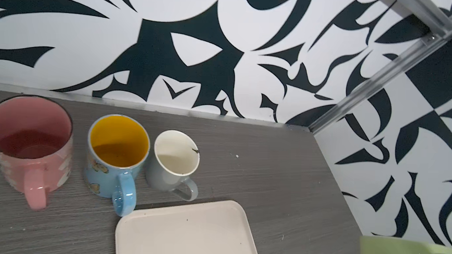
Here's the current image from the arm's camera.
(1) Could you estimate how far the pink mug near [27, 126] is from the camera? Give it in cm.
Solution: Its depth is about 30 cm.
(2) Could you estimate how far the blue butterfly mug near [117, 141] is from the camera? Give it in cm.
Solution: Its depth is about 36 cm.
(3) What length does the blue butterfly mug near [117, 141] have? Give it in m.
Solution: I'd say 0.13 m.
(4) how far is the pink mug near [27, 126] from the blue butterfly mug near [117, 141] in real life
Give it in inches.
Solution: Close to 5 in.
